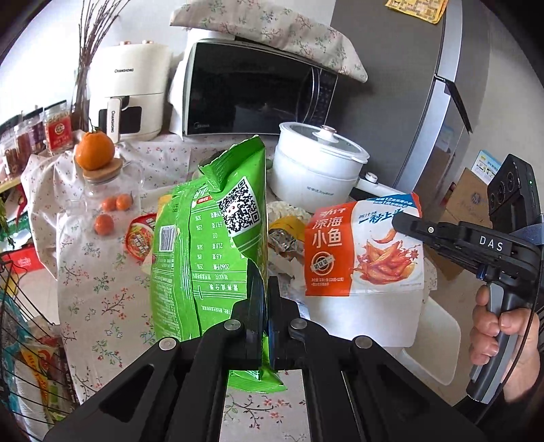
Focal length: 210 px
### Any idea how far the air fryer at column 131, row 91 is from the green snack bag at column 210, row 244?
I'd say 509 millimeters.

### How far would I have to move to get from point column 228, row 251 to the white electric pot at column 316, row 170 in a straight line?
They're about 348 millimeters apart.

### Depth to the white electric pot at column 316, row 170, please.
That's 424 millimeters.

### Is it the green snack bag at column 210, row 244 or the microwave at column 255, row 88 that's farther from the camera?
The microwave is farther.

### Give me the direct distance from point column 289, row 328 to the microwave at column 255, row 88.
The distance is about 554 millimeters.

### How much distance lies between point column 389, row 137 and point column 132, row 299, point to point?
About 830 millimeters.

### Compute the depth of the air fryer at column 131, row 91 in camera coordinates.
Around 354 millimeters.

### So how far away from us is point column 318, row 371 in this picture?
It's roughly 53 millimeters from the lens.

